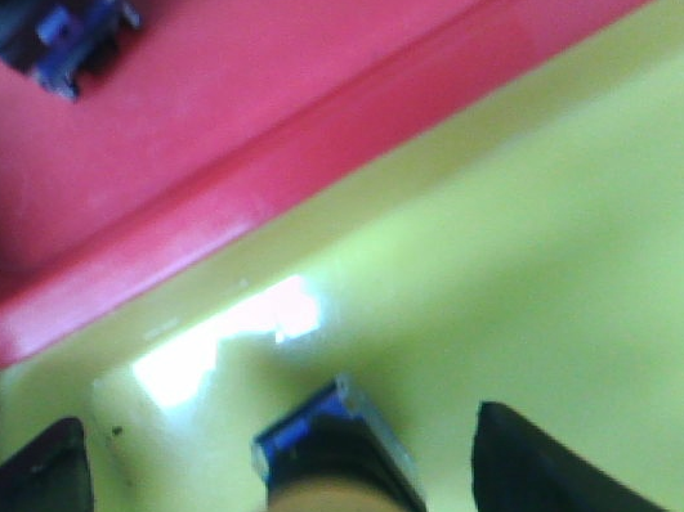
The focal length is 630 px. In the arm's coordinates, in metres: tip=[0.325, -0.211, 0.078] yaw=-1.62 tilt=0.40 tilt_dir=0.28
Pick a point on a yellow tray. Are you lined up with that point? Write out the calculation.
Yellow tray: at (504, 260)
Where the gripper would land: (293, 457)
Error right in the image ≈ 0.049 m
Error up in the image ≈ 0.039 m
Image right, in the arm's axes = (cos(yaw), sin(yaw)) = (cos(-1.62), sin(-1.62)) = (-0.049, -0.999)
Image up, in the arm's axes = (-sin(yaw), cos(yaw)) = (0.999, -0.049)
Move = error right × image right + error up × image up = 0.049 × (-0.049, -0.999) + 0.039 × (0.999, -0.049) = (0.037, -0.051) m
Target = tip + move = (0.325, -0.211) + (0.037, -0.051) = (0.362, -0.262) m
Length of the move = √(0.037² + (-0.051)²) = 0.063 m
Lined up (within 0.02 m)? 0.063 ≥ 0.02, so no
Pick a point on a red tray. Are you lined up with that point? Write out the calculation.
Red tray: at (26, 209)
Where the gripper would land: (293, 457)
Error right in the image ≈ -0.084 m
Error up in the image ≈ 0.058 m
Image right, in the arm's axes = (cos(yaw), sin(yaw)) = (cos(-1.62), sin(-1.62)) = (-0.049, -0.999)
Image up, in the arm's axes = (-sin(yaw), cos(yaw)) = (0.999, -0.049)
Move = error right × image right + error up × image up = -0.084 × (-0.049, -0.999) + 0.058 × (0.999, -0.049) = (0.062, 0.081) m
Target = tip + move = (0.325, -0.211) + (0.062, 0.081) = (0.387, -0.130) m
Length of the move = √(0.062² + 0.081²) = 0.102 m
Lined up (within 0.02 m)? 0.102 ≥ 0.02, so no
